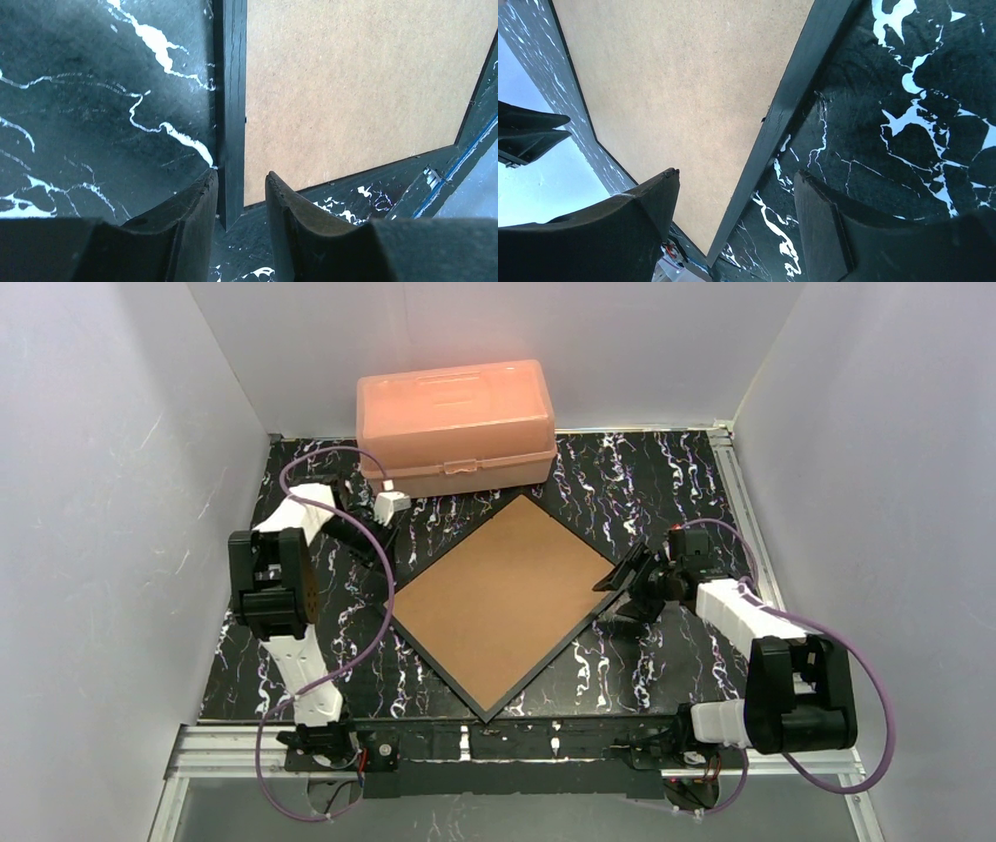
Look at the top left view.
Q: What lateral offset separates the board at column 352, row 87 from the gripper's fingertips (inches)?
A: 4 in right, approximately.
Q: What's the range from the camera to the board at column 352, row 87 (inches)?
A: The depth is 8 in.
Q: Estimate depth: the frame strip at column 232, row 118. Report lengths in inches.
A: The frame strip at column 232, row 118 sits about 7 in away.
